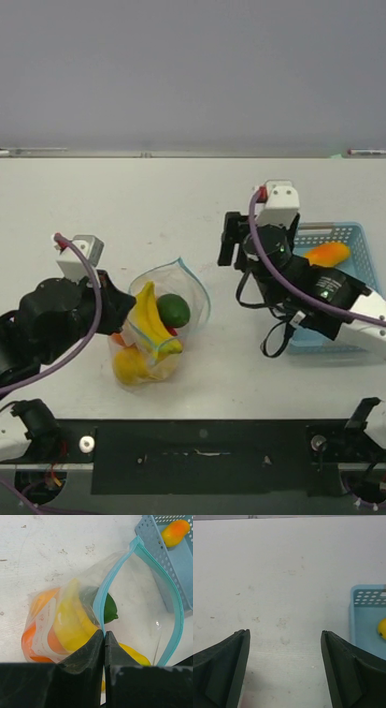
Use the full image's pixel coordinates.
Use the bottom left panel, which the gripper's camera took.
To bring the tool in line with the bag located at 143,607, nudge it right.
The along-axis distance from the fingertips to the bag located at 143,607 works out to 8.8in.
